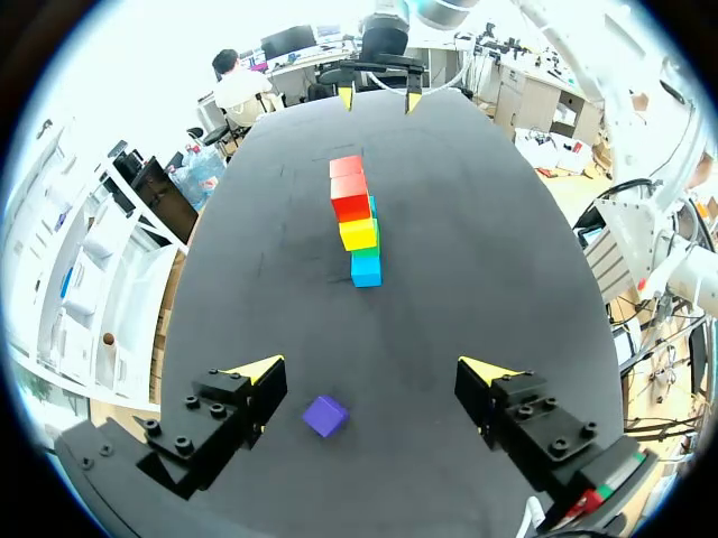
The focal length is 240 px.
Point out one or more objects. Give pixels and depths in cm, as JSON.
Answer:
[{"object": "purple cube", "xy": [325, 415], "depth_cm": 18.7}]

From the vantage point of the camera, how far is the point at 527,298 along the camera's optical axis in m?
0.245

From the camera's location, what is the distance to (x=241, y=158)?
0.481m

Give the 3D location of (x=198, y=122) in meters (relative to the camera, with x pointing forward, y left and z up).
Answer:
(1.713, 1.938, 1.711)

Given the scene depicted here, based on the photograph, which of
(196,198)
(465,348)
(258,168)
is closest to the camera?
(465,348)

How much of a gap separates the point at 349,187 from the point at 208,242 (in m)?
0.317

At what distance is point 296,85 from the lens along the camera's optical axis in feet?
6.859

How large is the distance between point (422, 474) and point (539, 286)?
0.263 m

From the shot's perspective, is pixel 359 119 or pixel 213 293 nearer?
pixel 213 293

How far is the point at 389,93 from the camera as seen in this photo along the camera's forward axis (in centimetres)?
57.8

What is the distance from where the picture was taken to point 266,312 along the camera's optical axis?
276mm

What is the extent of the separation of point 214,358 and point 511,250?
1.390 feet

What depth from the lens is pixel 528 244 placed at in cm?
28.1

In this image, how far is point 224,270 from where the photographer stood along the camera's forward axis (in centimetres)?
31.6

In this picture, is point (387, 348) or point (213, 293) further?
point (213, 293)

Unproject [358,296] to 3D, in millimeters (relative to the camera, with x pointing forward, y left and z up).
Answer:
(273, 13, -26)

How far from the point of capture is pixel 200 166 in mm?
1427

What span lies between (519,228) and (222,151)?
2.593 meters
